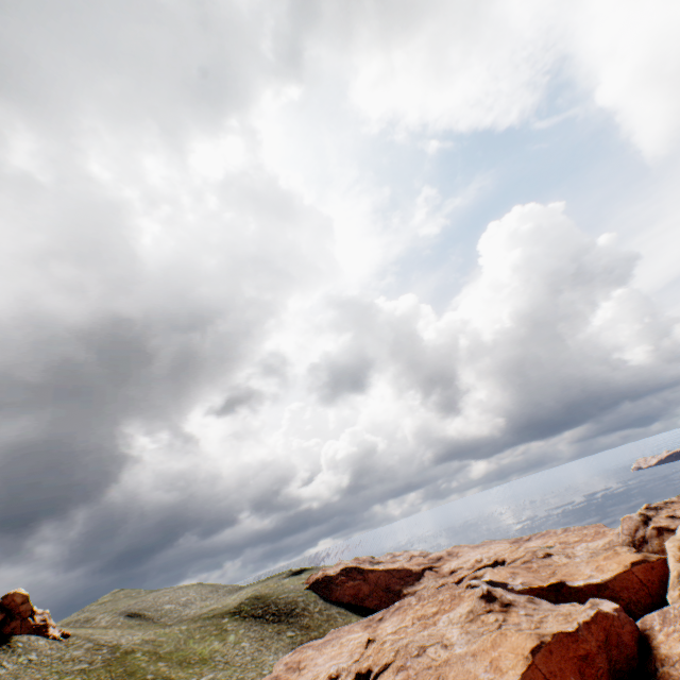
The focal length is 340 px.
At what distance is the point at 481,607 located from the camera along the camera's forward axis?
159 ft

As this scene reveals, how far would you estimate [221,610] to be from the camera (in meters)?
70.8

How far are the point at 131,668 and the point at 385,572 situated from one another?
47.0 m

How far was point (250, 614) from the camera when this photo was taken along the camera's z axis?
6525 centimetres

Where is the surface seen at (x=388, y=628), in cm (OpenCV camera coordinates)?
(765, 4566, 5381)

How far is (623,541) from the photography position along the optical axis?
220ft

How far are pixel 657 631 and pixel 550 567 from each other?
927 inches

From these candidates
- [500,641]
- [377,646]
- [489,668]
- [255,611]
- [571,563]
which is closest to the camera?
[489,668]

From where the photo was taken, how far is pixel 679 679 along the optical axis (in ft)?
109

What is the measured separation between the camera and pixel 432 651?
39.8 m

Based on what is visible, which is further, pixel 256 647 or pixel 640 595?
pixel 256 647

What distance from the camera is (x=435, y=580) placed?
240 feet

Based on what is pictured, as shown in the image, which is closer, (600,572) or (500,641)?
(500,641)

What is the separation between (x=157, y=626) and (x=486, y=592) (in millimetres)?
67162

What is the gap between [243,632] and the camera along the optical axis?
195ft

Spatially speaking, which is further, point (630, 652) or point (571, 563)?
point (571, 563)

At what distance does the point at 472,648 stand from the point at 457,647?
2680mm

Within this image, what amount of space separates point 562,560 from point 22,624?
94.2 meters

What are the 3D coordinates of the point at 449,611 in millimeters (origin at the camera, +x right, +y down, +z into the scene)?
(17071, 42143, 52781)

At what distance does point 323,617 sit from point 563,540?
5826 centimetres

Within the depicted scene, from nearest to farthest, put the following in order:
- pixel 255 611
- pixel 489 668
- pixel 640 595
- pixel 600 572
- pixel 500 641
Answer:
pixel 489 668 → pixel 500 641 → pixel 640 595 → pixel 600 572 → pixel 255 611

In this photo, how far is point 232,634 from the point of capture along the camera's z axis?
59.0 m

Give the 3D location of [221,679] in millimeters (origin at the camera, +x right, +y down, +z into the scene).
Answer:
(-16377, 46927, 47000)
